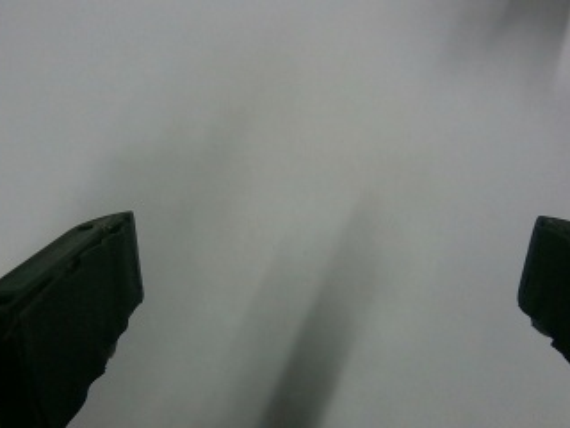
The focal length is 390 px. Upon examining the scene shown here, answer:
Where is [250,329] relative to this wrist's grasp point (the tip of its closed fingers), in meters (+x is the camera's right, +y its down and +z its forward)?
(-0.026, 0.038, 0.042)

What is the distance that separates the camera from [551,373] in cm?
16.3

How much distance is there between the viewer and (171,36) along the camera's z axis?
199 mm

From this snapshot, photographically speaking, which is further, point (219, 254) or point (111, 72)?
point (111, 72)

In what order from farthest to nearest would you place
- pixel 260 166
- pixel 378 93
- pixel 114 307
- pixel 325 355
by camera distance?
pixel 378 93
pixel 260 166
pixel 325 355
pixel 114 307

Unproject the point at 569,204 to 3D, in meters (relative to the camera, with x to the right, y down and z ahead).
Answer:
(0.145, -0.005, 0.192)

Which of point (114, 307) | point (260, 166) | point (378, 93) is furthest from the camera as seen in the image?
point (378, 93)

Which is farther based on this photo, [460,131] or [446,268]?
[460,131]

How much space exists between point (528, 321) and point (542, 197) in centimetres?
6.5

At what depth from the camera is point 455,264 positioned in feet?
0.573

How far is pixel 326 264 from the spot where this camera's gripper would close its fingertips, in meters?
0.056

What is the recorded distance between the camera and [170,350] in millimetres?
149

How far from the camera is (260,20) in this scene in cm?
21.0

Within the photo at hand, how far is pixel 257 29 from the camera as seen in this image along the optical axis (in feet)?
0.680

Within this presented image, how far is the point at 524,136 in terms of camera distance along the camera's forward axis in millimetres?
203

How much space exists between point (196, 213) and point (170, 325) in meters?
0.048

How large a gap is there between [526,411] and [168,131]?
0.197 metres

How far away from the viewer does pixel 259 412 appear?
145 mm

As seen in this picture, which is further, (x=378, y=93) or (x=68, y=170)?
(x=378, y=93)

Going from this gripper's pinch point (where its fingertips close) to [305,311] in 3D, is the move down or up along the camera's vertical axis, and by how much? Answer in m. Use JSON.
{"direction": "down", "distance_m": 0.033}

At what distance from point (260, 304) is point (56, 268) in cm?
10.1

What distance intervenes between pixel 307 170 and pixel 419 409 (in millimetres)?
112

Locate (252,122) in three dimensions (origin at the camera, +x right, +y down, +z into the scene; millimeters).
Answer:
(-16, -44, 187)

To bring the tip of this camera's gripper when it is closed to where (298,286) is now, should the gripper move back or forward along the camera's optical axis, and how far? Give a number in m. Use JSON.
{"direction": "forward", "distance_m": 0.050}

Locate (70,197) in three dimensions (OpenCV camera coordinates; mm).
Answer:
(-91, -7, 165)

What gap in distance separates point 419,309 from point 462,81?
0.130 metres

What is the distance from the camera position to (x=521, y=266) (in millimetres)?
178
